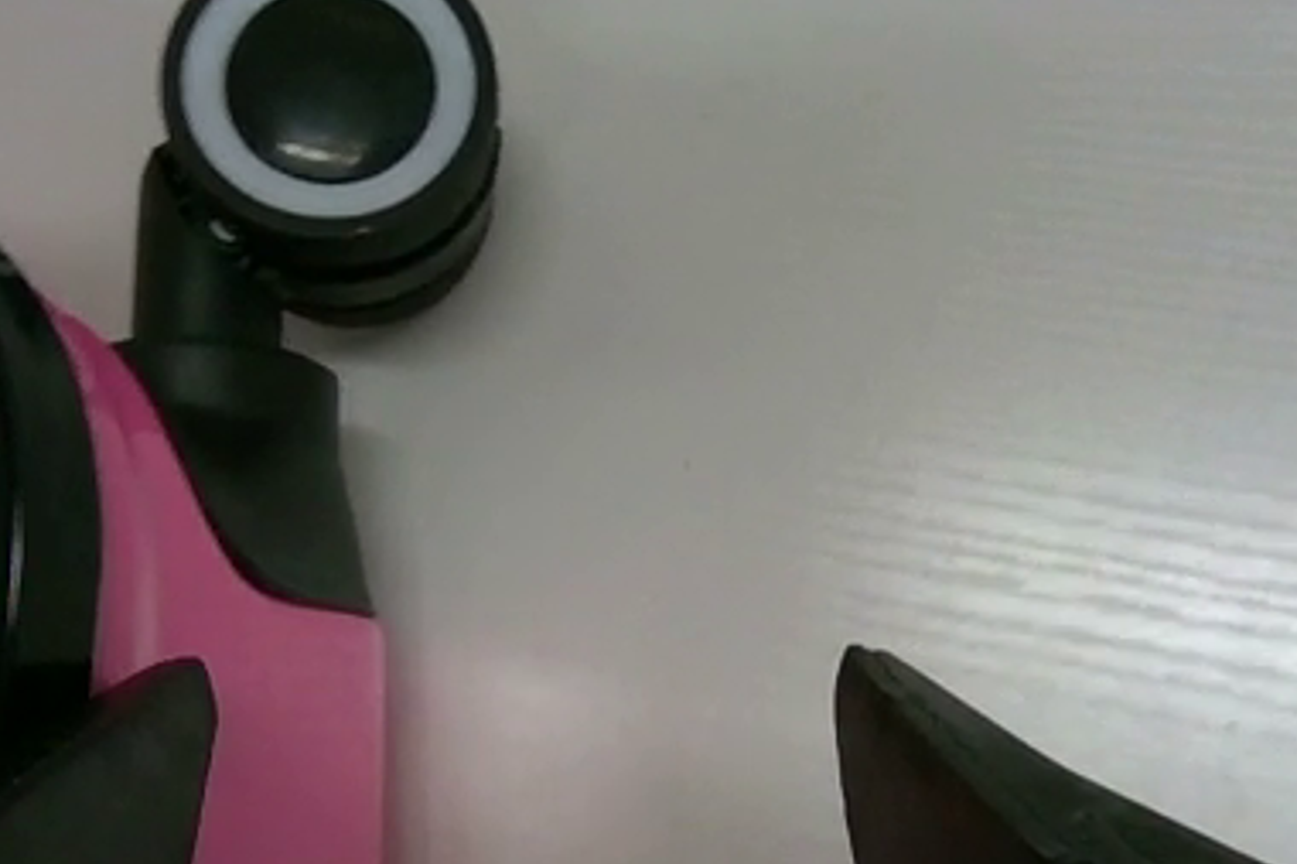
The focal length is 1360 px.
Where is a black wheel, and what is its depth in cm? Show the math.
Location: (329, 59)
Edges: (172, 135), (495, 117)
Size in the image = sqrt((495 - 172)^2 + (135 - 117)^2) = 324 px
Actual size ≈ 5.1 cm
Distance from the camera = focal length * actual size / size in the image = 1360 * 5.1 / 324 = 21.4 cm
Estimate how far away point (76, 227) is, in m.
0.288
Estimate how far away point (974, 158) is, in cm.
23.8
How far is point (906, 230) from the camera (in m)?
0.238
